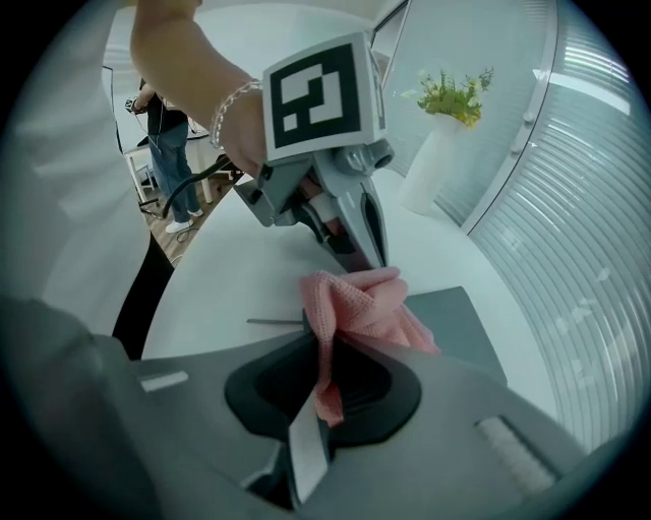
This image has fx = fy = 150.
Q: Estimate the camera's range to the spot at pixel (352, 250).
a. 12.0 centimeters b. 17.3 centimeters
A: a
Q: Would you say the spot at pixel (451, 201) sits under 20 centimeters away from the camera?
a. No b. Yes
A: a
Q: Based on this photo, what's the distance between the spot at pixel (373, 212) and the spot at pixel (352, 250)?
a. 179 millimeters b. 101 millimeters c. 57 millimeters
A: c
